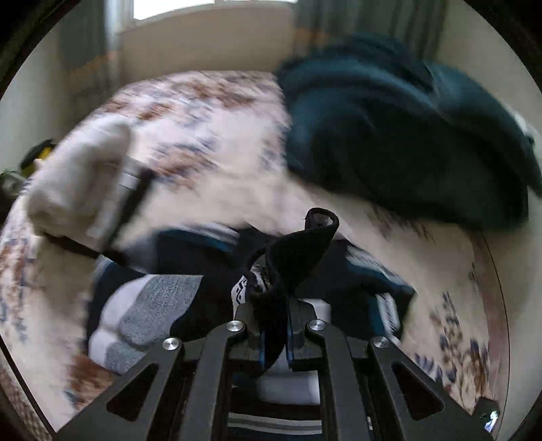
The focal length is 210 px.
Operator: Find the depth of the floral bedspread seen at (203, 136). Answer in centimeters.
Robot: 47.0 cm.
Operator: distance camera the point at (441, 281)
Answer in centimeters.
Robot: 30.8 cm.
